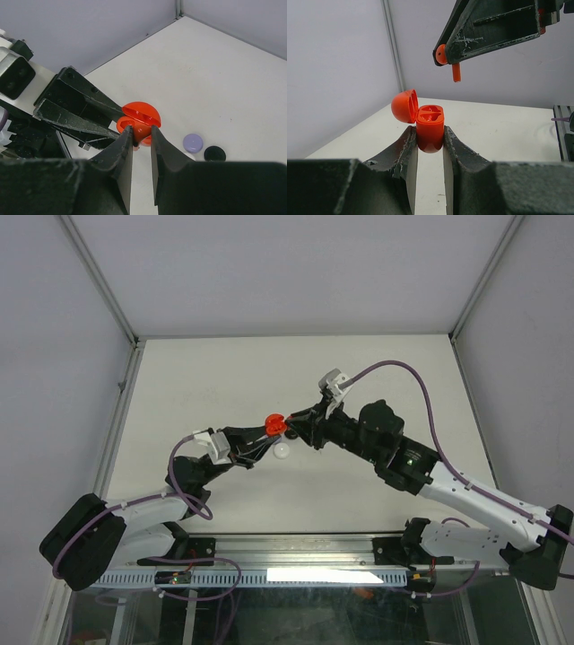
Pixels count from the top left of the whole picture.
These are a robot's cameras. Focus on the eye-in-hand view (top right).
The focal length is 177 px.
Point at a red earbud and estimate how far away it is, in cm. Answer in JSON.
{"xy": [456, 71], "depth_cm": 14.1}
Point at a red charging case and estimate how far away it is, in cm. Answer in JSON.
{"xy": [430, 136], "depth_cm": 12.1}
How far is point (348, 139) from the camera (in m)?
0.64
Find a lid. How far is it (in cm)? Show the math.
Location: (404, 106)
Endpoints: (403, 91), (407, 123)
Apparent size = sqrt((407 - 403)^2 + (123 - 91)^2) = 32 px
True size ≈ 2.4 cm
Distance from the camera = focal length * true size / apparent size = 177 * 2.4 / 32 = 13.3 cm
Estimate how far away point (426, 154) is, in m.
0.51
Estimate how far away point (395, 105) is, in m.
0.13
